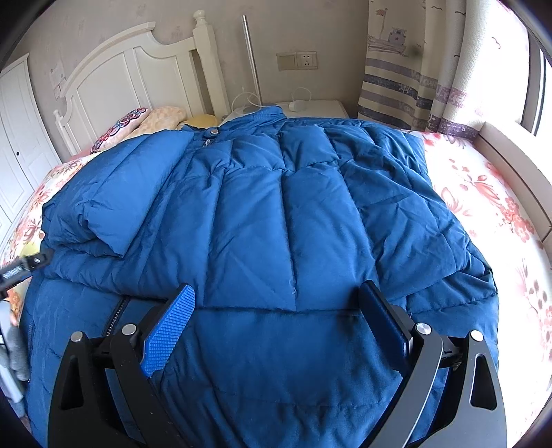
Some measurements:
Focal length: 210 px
Question: How far does the camera sit from the point at (x=154, y=85)?
Answer: The depth is 77.3 cm.

Question: distance the point at (x=106, y=276) and the point at (x=110, y=297)
Answer: They're about 1.7 cm apart.

Question: How far off is the point at (x=332, y=264) from the point at (x=431, y=215)?
Answer: It's about 8.1 cm.

Question: Which one is closer to the lens, the point at (x=106, y=276) or the point at (x=315, y=376), in this image?
Answer: That's the point at (x=315, y=376).

Question: Depth check: is the point at (x=306, y=133) in front of the point at (x=332, y=264) from the camera's point of view? Yes or no?
Answer: no

